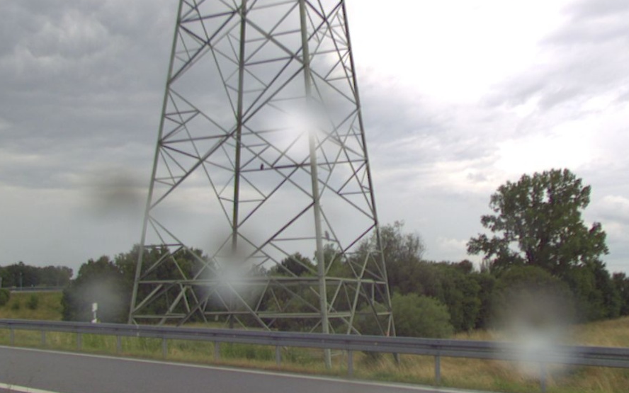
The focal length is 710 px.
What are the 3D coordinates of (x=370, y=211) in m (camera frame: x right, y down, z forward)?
(2.88, 0.75, 36.91)

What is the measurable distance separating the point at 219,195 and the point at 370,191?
8.33 meters

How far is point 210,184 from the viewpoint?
38.1 metres

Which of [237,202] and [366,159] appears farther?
[237,202]

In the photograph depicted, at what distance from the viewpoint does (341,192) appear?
38.5 m

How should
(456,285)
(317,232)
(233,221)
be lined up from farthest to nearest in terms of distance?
1. (456,285)
2. (233,221)
3. (317,232)

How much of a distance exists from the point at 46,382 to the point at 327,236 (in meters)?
19.1

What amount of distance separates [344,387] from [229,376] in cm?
279

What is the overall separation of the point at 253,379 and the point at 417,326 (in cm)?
4136

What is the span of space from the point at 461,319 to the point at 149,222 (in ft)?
160

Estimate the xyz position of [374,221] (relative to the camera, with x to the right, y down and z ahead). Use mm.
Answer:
(3168, 1319, 37728)

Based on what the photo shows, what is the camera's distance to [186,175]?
3595cm

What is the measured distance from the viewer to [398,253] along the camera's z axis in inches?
2419

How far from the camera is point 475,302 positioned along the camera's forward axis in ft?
256

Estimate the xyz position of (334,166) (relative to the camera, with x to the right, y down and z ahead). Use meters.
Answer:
(0.90, -1.33, 32.61)

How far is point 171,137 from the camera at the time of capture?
110 feet

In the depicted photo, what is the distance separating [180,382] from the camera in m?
12.2

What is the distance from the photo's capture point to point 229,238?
40131mm

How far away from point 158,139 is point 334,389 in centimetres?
2403

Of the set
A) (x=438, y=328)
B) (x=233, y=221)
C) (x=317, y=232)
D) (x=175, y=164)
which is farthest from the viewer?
(x=438, y=328)

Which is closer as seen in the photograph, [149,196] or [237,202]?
[149,196]

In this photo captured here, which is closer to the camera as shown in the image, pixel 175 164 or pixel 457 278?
pixel 175 164

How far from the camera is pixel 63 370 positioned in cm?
1421
